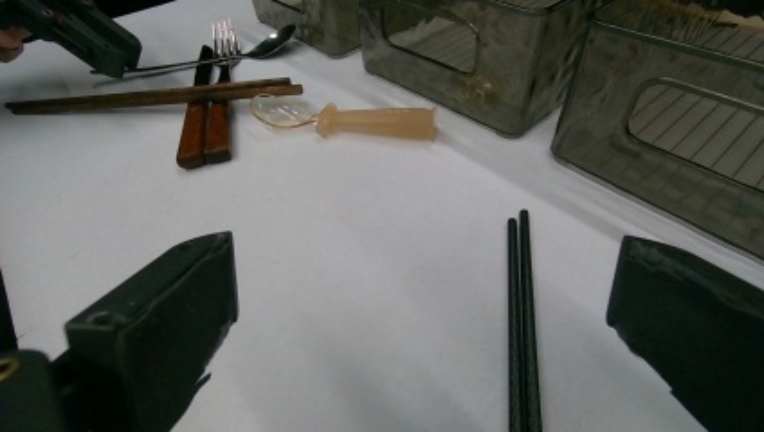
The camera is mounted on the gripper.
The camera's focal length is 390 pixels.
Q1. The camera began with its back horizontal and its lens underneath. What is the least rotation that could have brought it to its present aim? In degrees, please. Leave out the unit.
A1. 44

